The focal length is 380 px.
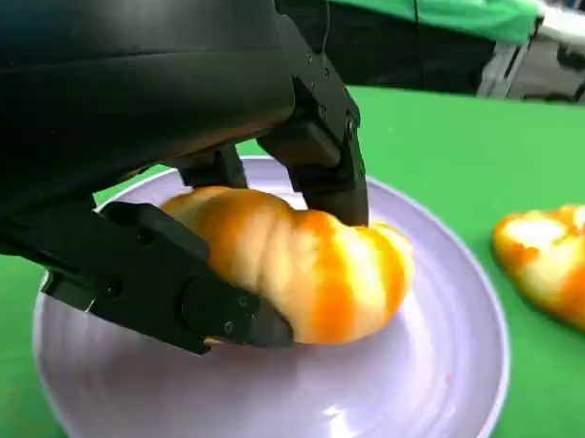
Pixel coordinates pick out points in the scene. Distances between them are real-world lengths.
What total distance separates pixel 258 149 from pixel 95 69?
0.868 feet

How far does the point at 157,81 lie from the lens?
0.062 meters

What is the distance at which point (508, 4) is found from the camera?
775 millimetres

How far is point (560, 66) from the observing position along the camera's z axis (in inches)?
120.35

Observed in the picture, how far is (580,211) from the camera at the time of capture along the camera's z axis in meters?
0.250

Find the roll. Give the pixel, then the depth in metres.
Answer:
(306,263), 0.126 metres

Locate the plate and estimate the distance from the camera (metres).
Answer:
(440, 374), 0.162 metres

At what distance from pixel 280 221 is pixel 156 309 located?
0.053 meters

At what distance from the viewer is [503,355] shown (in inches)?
6.14

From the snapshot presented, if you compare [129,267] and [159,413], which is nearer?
[129,267]

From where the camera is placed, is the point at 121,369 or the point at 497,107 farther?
the point at 497,107

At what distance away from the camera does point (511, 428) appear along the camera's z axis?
14.7 cm

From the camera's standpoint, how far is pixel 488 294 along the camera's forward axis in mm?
181

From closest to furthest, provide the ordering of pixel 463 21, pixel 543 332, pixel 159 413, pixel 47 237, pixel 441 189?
pixel 47 237
pixel 159 413
pixel 543 332
pixel 441 189
pixel 463 21

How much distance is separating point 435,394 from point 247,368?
0.079 m

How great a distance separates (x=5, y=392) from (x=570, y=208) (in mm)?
329

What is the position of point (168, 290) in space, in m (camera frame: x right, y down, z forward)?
(-0.029, 0.017, 0.089)

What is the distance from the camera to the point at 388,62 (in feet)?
2.650

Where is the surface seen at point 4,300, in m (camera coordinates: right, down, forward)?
(-0.130, 0.037, 0.172)
